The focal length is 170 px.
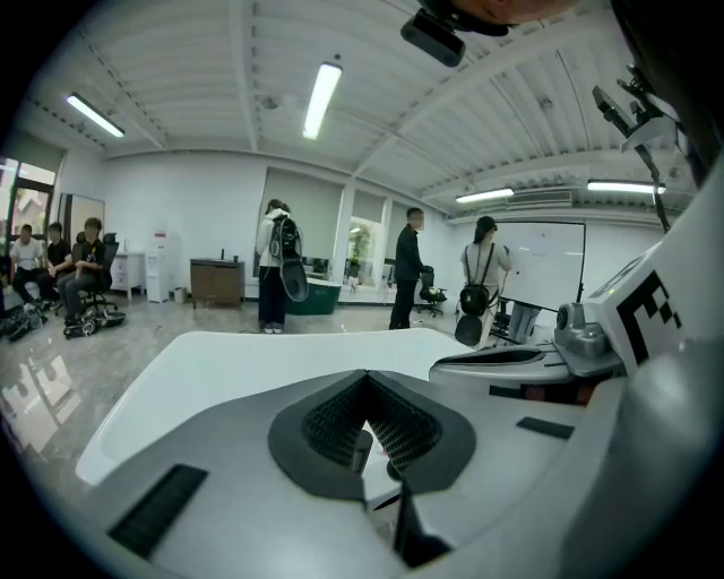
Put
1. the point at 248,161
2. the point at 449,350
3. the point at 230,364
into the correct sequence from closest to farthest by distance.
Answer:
the point at 230,364 < the point at 449,350 < the point at 248,161

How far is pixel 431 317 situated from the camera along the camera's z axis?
3592 mm

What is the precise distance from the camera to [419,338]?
1.033 meters

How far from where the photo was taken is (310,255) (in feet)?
11.001

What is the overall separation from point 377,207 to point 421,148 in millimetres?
1791

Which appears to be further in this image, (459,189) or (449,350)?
(459,189)

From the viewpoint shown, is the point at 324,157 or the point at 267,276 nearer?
the point at 267,276

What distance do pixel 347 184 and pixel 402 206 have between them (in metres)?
1.441

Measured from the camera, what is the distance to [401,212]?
393.1cm

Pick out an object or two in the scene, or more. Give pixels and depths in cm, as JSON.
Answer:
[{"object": "tub", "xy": [321, 299], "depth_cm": 277.1}]

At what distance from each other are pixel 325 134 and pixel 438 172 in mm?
2140

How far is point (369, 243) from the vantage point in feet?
12.549

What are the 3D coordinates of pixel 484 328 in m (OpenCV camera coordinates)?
(1.113, 0.382, 1.367)

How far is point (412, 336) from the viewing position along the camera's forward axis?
3.433 ft

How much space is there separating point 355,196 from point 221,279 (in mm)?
2990

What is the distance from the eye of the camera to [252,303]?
8.918ft

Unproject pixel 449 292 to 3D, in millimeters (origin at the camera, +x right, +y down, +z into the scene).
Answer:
(2461, 145, 4623)

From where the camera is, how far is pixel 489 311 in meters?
1.349
